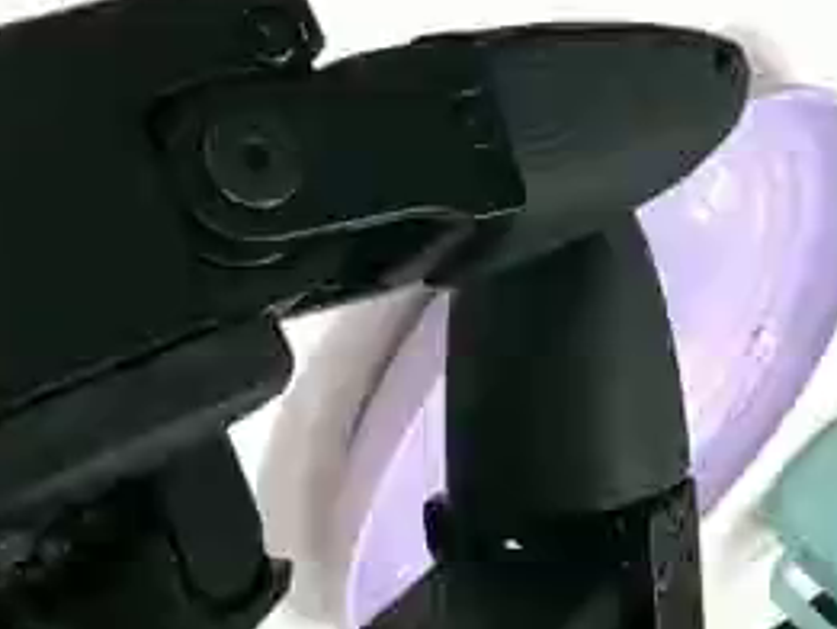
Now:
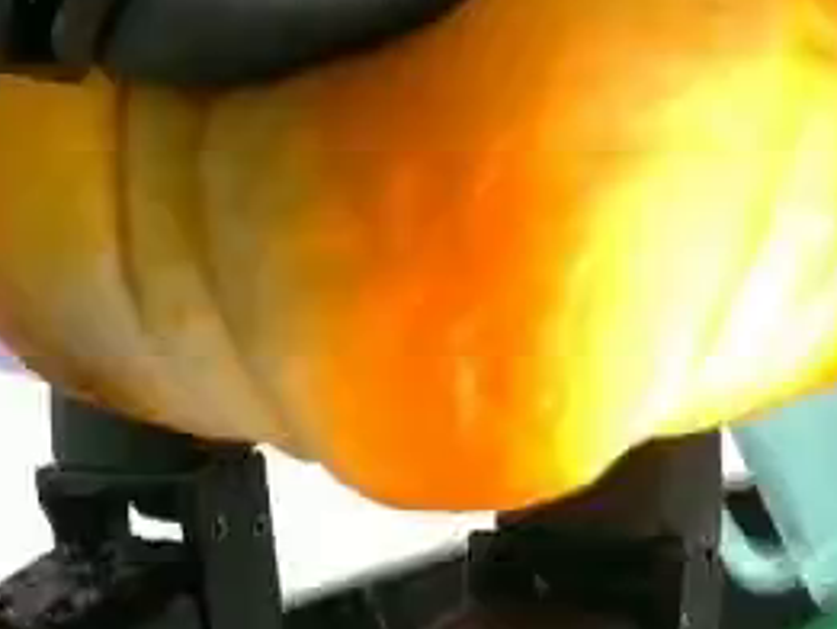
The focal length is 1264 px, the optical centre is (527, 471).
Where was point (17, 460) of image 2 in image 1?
out of view
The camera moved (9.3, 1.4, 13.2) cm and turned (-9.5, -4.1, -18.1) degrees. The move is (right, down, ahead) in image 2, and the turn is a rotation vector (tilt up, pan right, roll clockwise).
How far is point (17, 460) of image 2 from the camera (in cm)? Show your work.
In image 1: out of view, so can't triangulate
Estimated depth ≈ 31.3 cm
